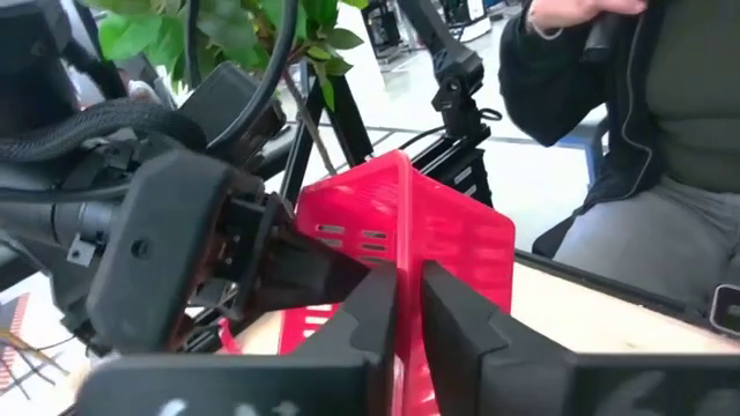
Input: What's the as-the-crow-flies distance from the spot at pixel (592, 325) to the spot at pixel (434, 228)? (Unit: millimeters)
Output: 266 millimeters.
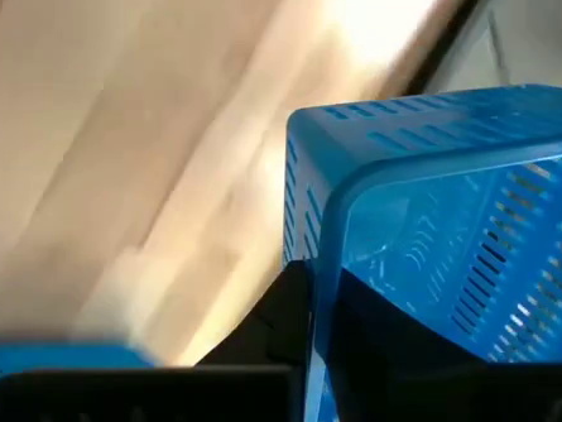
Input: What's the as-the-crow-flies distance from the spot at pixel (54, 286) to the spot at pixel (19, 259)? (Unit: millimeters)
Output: 24 millimeters.
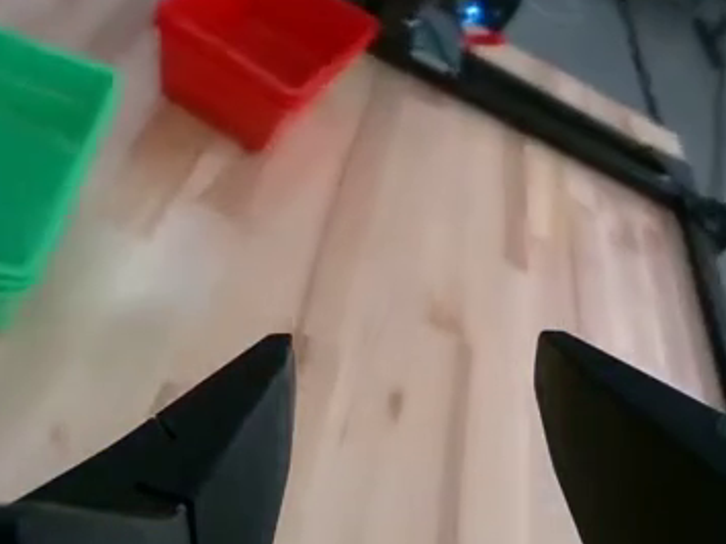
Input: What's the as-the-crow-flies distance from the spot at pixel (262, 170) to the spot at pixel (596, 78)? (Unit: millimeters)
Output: 2810 millimeters.
